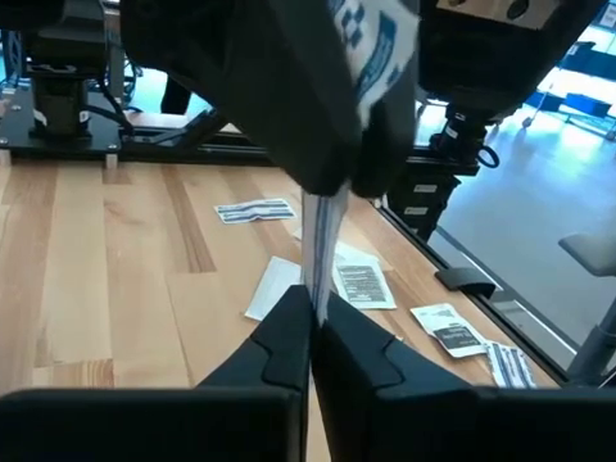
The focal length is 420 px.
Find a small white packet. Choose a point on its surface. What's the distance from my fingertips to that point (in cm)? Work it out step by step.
Where the fingertips would meet: at (310, 307), depth ≈ 11.0 cm
Small white packet: at (444, 325), depth ≈ 35.7 cm
Forward = object depth - fingertip depth = 35.7 - 11.0 = 24.7 cm
Right of the fingertips ≈ 13.9 cm
Down from the fingertips ≈ 5.9 cm
Straight-line distance = sqrt(forward^2 + right^2 + down^2) = sqrt(24.7^2 + 13.9^2 + 5.9^2) = 29.0 cm
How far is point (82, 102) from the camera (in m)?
0.474
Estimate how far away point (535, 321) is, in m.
1.902
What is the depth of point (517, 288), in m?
2.094
